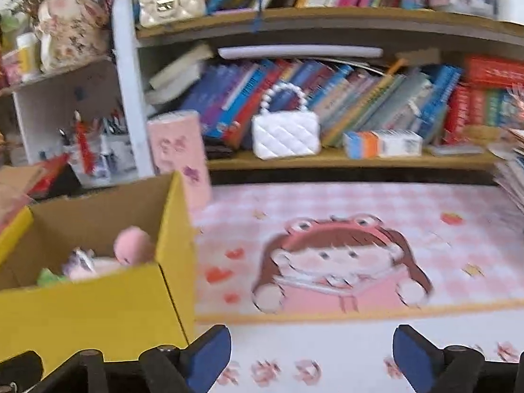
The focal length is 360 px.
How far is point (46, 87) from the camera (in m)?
0.728
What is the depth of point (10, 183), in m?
0.610
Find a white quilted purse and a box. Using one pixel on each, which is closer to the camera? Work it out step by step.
White quilted purse: at (284, 133), depth ≈ 64.9 cm
Box: at (131, 311), depth ≈ 26.5 cm
Comparison: 26.5 < 64.9
Closer: box
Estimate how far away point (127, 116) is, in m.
0.608
